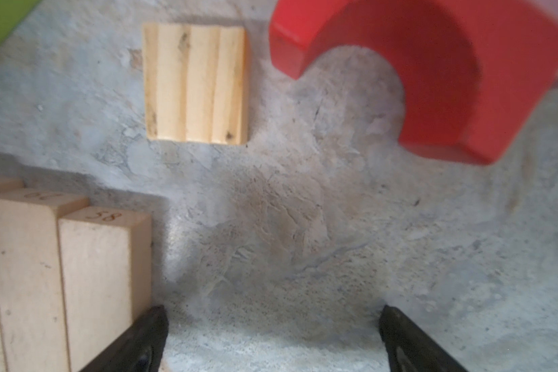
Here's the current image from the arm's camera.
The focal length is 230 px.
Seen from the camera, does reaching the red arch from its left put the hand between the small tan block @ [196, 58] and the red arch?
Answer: yes
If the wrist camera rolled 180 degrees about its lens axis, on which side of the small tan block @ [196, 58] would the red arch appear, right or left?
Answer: left
